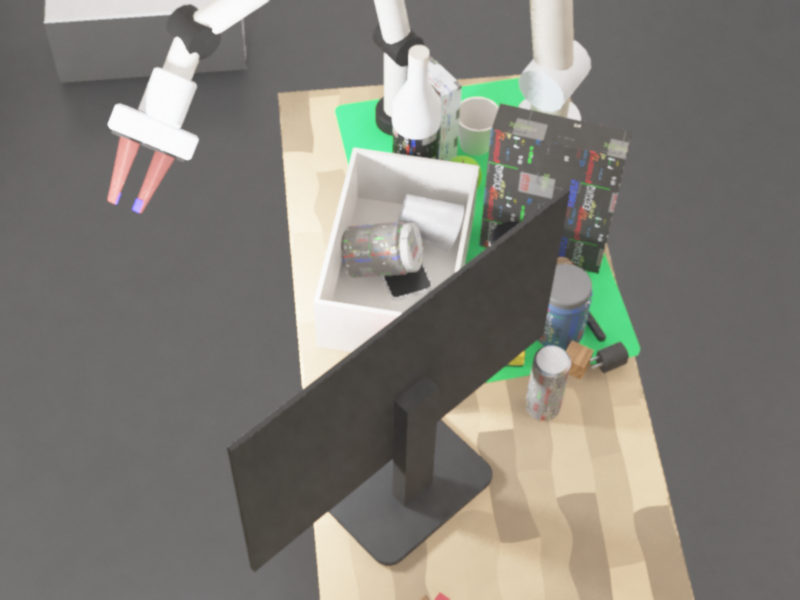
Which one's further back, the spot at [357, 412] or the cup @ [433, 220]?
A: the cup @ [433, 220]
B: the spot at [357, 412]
A
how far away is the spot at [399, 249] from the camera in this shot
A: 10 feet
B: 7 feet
B
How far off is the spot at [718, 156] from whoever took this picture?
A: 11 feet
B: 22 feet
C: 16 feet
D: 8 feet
A
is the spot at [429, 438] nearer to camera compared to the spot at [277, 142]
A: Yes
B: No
A
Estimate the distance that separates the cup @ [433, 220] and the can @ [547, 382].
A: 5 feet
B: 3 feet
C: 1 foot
C
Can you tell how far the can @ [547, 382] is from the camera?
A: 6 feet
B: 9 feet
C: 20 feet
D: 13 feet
A
